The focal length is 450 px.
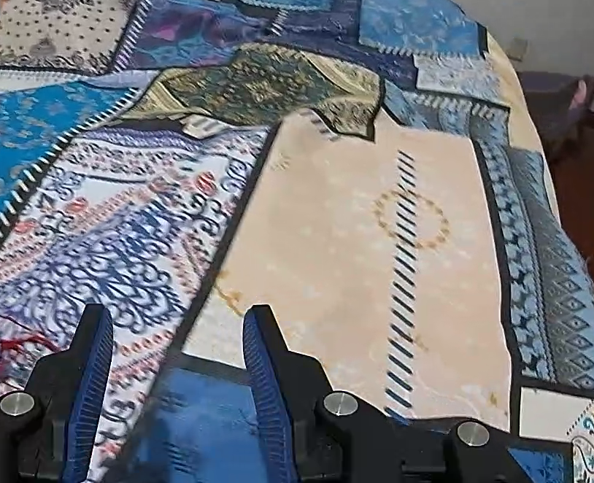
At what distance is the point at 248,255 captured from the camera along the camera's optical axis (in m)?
0.236

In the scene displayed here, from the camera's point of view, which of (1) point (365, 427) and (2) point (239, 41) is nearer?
(1) point (365, 427)

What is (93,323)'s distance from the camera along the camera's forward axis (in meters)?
0.103

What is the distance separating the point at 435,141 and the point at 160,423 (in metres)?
0.306

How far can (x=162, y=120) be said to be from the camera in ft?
1.133

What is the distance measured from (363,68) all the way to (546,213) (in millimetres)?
261

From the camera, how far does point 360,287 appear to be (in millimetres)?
245

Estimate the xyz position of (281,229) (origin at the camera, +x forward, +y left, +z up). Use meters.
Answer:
(0.253, 0.009, 0.007)

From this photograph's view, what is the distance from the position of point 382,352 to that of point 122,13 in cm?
57.3

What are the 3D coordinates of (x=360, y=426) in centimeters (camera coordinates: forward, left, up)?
(8.0, -1.3, -3.4)

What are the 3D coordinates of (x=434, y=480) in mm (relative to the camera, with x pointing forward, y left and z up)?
(76, -29, -45)

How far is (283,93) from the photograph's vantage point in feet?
1.417

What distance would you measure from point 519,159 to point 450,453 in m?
0.357

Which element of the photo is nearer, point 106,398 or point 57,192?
point 106,398

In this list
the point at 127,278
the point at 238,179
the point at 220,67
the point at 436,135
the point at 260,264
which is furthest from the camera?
the point at 220,67

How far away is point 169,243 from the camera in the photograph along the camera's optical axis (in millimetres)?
226

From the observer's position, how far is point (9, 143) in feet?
1.022

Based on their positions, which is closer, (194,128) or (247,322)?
(247,322)

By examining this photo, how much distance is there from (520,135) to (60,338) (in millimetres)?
525

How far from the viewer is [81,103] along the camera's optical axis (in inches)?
15.92

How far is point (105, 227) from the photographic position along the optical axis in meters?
0.230

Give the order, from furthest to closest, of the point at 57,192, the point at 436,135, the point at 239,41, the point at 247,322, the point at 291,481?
the point at 239,41 → the point at 436,135 → the point at 57,192 → the point at 247,322 → the point at 291,481

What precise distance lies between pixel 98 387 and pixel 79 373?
0.033 ft
